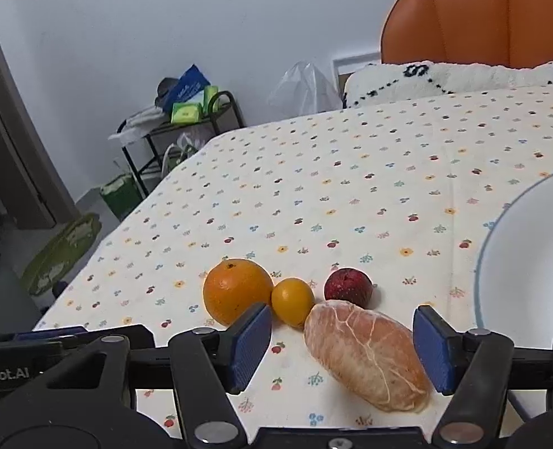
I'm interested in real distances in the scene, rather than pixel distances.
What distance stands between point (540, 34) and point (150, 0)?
177.9cm

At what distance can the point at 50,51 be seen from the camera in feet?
7.004

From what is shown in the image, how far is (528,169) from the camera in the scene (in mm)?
268

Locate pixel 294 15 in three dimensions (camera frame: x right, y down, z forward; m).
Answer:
(0.051, -0.873, 1.596)

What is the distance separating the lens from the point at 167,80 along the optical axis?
1930mm

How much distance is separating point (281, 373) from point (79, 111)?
258.8 cm

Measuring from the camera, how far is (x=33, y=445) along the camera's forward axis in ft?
0.163

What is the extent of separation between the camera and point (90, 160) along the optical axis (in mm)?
2555

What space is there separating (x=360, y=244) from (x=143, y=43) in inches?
79.90

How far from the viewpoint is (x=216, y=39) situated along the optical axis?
177.9 centimetres

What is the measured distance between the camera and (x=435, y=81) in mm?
651

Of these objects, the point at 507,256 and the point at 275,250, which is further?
the point at 275,250

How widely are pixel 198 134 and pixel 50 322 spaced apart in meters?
1.629

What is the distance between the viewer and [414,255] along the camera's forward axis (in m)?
0.242

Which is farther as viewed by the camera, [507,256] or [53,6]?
[53,6]

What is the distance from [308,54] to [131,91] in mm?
1031

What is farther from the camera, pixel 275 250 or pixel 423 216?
pixel 275 250

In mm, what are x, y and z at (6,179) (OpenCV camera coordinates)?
(-2042, -309, 2635)

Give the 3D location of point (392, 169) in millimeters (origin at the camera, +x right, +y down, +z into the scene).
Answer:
(95, -45, 333)

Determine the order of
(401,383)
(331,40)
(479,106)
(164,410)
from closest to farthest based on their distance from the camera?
(401,383) → (164,410) → (479,106) → (331,40)

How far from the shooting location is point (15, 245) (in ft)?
9.064

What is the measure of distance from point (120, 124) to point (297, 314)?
2.346 metres

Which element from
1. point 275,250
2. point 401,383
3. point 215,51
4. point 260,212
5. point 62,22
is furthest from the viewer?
point 62,22
